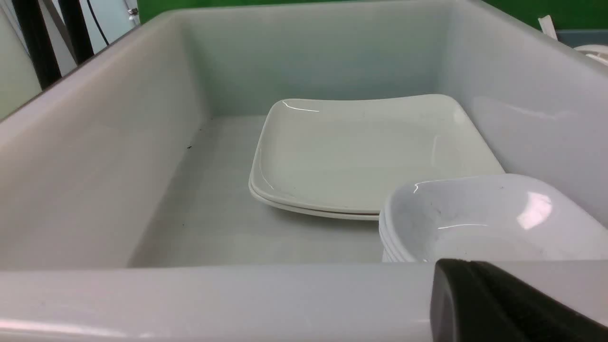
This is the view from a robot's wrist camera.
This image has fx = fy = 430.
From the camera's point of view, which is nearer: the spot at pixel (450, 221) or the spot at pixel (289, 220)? the spot at pixel (450, 221)
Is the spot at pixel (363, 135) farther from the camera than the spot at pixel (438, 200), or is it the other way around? the spot at pixel (363, 135)
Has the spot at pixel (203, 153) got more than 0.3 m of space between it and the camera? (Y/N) Y
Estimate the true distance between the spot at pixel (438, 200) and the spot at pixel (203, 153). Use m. 0.30 m
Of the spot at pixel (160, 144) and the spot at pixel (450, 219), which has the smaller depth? the spot at pixel (450, 219)
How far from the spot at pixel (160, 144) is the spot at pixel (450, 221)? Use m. 0.30 m
